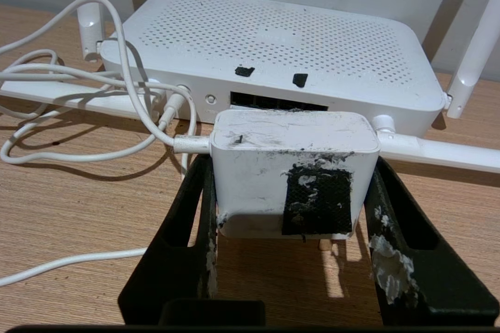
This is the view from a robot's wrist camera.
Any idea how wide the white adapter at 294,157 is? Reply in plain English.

For the white adapter at 294,157, the width is 5.5cm.

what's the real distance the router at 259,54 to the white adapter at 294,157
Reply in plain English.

The distance from the router at 259,54 to the white adapter at 294,157 is 9.9cm.

